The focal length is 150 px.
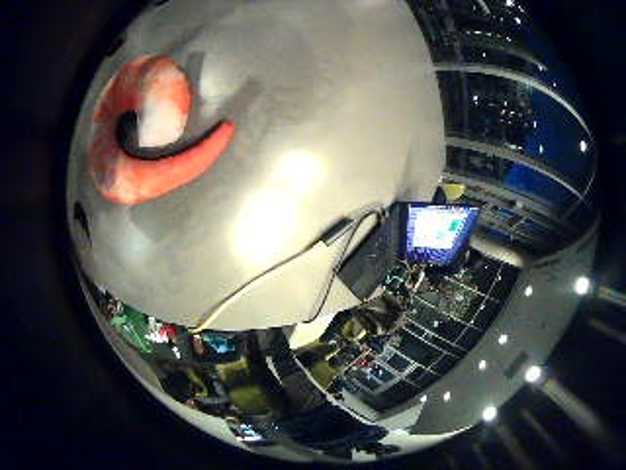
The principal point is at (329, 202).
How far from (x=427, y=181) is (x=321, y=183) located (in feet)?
1.915

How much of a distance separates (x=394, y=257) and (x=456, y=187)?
1.787 m

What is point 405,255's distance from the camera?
1.778 feet

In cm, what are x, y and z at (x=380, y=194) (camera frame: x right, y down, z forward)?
(11.4, -0.3, 32.8)

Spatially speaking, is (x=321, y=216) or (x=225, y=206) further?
(x=321, y=216)

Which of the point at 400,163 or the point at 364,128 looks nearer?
the point at 364,128

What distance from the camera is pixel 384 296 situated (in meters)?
1.106

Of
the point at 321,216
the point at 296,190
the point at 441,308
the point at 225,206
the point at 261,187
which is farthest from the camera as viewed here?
the point at 441,308

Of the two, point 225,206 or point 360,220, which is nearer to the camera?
point 225,206

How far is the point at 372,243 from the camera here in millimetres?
341

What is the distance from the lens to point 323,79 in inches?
6.15

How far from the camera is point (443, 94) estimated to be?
1606 millimetres

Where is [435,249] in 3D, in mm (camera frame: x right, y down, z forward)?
(375, 193, 438)

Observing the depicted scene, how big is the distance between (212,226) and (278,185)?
87 mm

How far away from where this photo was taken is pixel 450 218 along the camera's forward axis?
326 millimetres

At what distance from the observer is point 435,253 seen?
45.1 centimetres

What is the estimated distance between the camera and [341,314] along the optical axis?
1.869 meters

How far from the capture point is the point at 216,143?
0.097m

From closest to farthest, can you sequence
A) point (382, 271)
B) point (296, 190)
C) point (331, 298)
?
point (296, 190) < point (331, 298) < point (382, 271)

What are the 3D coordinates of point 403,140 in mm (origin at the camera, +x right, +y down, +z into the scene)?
(184, -142, 334)

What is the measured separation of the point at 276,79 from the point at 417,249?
617 millimetres

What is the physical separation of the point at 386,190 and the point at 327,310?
0.359 metres
